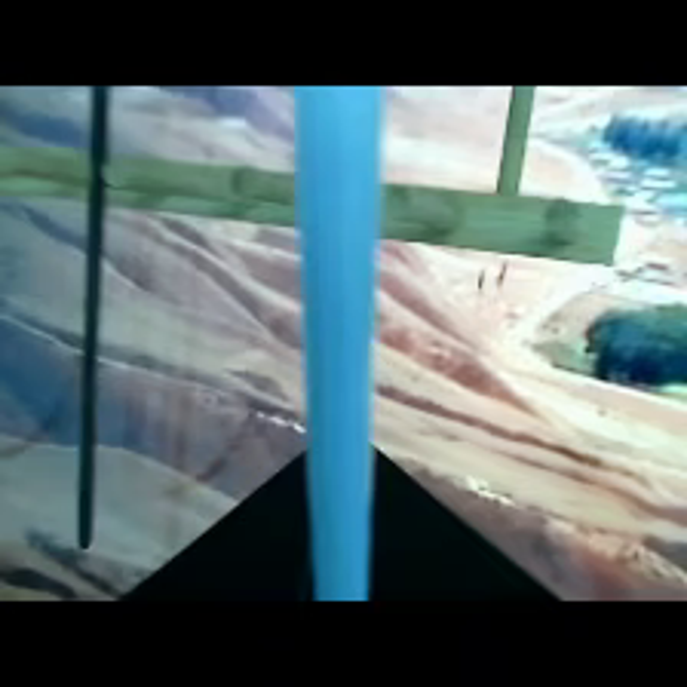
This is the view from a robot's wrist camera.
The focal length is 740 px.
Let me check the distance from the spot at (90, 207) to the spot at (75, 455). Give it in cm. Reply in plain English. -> As the crow flies, the spot at (90, 207) to the spot at (75, 455) is 11.9 cm.
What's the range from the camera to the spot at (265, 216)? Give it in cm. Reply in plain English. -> As far as I can tell, the spot at (265, 216) is 30.8 cm from the camera.
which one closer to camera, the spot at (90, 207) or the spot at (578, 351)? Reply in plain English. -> In this photo, of the spot at (90, 207) and the spot at (578, 351), the one closer to the camera is the spot at (578, 351).
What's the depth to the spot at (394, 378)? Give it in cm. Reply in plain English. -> The z-distance from the camera to the spot at (394, 378) is 29.7 cm.
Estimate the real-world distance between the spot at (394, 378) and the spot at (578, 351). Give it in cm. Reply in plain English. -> Measured point to point, the spot at (394, 378) and the spot at (578, 351) are 7.1 cm apart.
